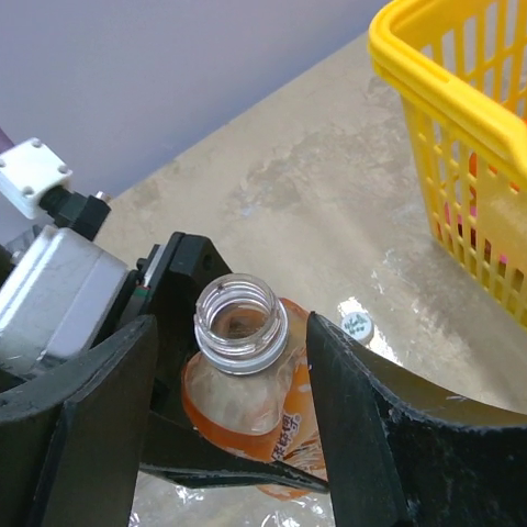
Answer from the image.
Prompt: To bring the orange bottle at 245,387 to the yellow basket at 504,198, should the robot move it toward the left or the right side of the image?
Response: Right.

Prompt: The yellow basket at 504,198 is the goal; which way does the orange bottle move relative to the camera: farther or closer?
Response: Farther.

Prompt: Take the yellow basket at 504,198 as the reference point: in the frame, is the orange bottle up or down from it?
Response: Down.

